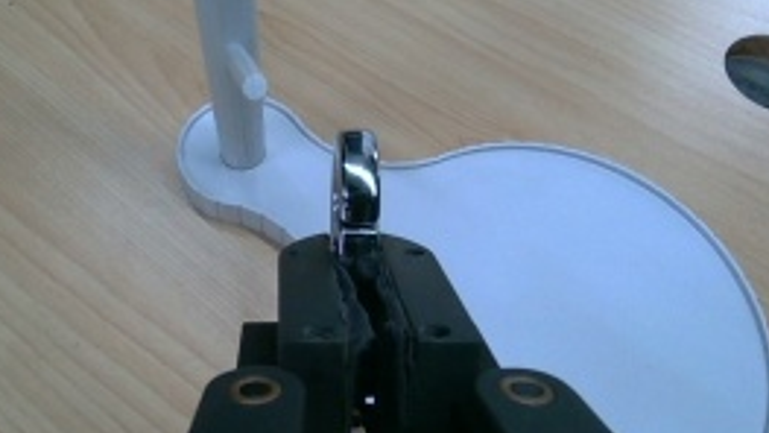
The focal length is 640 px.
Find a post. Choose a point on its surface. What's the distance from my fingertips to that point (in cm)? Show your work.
Where the fingertips would meet: pixel (347, 288), depth ≈ 11.2 cm
Post: pixel (217, 21), depth ≈ 20.0 cm
Ahead = object depth - fingertip depth = 20.0 - 11.2 = 8.8 cm
Right of the fingertips ≈ -3.4 cm
Down from the fingertips ≈ -7.9 cm
Straight-line distance = √(ahead² + right² + down²) = √(8.8² + (-3.4)² + (-7.9)²) = 12.3 cm
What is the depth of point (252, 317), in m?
0.260
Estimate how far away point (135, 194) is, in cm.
28.5
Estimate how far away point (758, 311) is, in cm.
24.5
